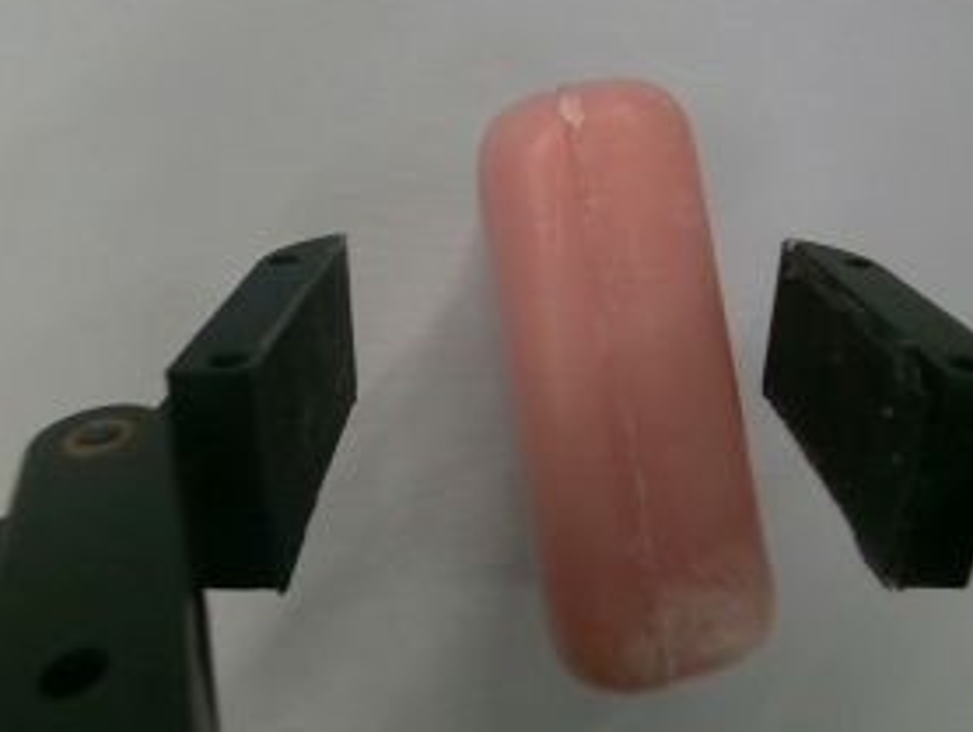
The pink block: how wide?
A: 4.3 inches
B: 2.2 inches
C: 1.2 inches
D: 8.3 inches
C: 1.2 inches
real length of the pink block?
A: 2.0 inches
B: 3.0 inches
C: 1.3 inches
B: 3.0 inches
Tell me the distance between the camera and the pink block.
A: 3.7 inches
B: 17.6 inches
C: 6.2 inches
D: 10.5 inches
A: 3.7 inches
